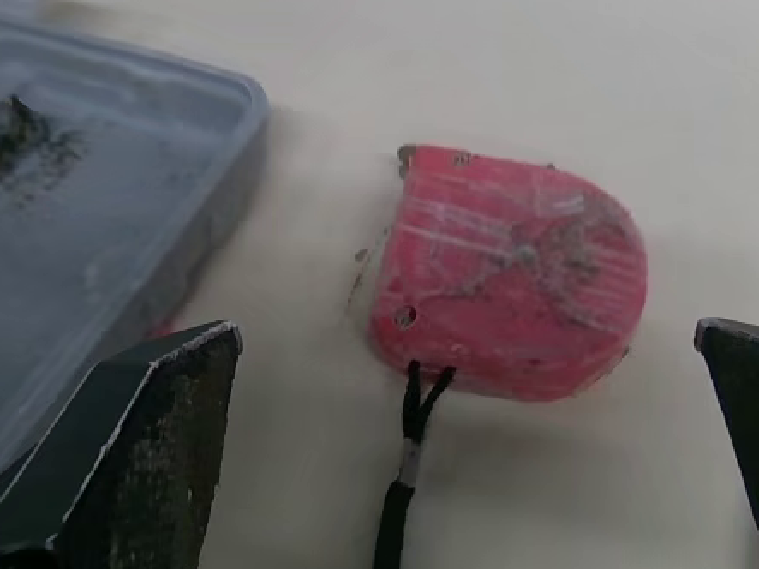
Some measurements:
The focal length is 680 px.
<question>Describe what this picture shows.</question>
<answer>A scuffed, rounded red object with a black cord attached lies on a pale surface between two dark gripper fingers, with part of a grey-blue tray at the left.</answer>
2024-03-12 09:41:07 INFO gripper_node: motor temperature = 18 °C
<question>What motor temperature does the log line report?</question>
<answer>18 °C</answer>
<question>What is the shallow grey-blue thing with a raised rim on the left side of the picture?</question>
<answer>A plastic tray</answer>
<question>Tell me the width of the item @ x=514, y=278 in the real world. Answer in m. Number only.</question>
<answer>0.058</answer>
